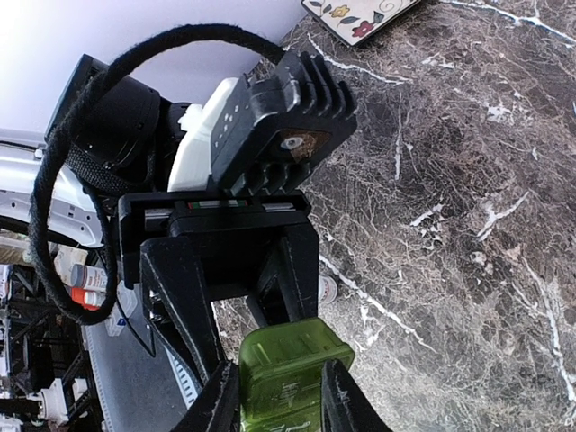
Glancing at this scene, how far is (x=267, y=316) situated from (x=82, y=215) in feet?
1.091

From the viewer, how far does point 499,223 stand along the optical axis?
0.801 ft

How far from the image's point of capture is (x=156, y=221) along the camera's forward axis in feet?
0.433

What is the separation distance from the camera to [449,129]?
0.973ft

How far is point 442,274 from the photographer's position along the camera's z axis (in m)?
0.268

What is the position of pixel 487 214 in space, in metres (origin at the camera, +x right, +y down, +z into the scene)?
(0.202, -0.002, 0.254)

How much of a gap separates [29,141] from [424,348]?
0.414 metres

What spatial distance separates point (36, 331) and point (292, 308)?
359.8 centimetres

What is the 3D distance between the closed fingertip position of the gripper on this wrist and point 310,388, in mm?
13

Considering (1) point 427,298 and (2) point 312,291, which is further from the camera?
(1) point 427,298

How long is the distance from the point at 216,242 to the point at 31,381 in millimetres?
3141

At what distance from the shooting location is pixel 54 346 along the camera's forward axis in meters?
2.338

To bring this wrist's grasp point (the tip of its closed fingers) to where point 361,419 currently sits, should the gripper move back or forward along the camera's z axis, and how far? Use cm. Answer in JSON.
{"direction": "back", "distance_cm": 3.5}

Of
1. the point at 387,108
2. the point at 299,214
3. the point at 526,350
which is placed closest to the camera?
the point at 299,214

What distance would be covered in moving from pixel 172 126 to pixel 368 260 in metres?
0.237

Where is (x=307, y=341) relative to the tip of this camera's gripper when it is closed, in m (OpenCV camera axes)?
(0.009, -0.009, 0.006)

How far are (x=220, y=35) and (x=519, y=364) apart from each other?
1.064 ft

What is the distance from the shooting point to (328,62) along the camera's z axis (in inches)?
16.90

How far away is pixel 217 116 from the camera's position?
4.16 inches

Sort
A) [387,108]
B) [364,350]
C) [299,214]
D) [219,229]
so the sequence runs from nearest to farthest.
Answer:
[219,229] → [299,214] → [364,350] → [387,108]

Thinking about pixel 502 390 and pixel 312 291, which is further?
pixel 502 390

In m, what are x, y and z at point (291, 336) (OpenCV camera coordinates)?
(0.004, 0.041, 0.101)

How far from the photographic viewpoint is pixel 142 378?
50.0 cm

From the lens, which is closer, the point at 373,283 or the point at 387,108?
the point at 373,283

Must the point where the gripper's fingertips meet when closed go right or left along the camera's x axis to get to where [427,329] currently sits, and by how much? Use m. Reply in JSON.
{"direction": "right", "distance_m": 0.142}

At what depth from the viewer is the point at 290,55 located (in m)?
0.082

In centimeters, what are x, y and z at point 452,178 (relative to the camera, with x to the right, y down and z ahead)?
(17.9, -3.9, 28.4)
